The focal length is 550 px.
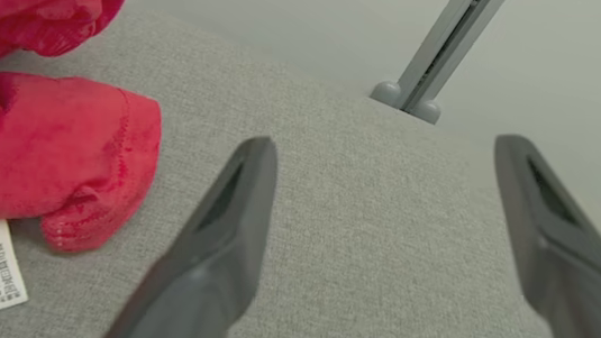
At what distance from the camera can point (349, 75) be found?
80.4cm

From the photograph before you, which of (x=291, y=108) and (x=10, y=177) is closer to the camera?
(x=10, y=177)

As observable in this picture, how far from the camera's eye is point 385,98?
2.676ft

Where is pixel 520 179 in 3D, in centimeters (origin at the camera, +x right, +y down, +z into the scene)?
(3.6, 0.2, 8.7)

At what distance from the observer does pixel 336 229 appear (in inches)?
11.76

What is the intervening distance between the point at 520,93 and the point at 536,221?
0.80 metres

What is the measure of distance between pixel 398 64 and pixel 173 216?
0.59 m

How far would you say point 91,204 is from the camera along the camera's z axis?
223mm

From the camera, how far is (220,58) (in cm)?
39.7

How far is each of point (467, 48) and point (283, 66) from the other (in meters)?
0.43

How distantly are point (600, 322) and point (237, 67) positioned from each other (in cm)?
35.3

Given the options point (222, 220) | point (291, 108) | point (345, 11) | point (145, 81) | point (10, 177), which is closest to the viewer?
point (222, 220)

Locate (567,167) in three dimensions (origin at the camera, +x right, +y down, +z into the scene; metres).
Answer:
(0.454, 0.001, 0.886)

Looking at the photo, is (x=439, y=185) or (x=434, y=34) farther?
(x=434, y=34)

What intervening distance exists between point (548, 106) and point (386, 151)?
0.54 meters

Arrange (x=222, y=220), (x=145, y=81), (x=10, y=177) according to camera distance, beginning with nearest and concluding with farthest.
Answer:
(x=222, y=220)
(x=10, y=177)
(x=145, y=81)

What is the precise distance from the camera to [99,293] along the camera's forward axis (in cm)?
22.3

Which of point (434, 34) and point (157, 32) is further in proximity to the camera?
point (434, 34)

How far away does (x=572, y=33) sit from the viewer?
0.73m

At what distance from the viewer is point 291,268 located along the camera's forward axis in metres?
0.27

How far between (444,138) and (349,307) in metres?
0.23

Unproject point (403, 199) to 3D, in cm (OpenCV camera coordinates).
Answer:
(6.6, 1.9, 34.8)

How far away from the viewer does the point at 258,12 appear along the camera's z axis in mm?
757
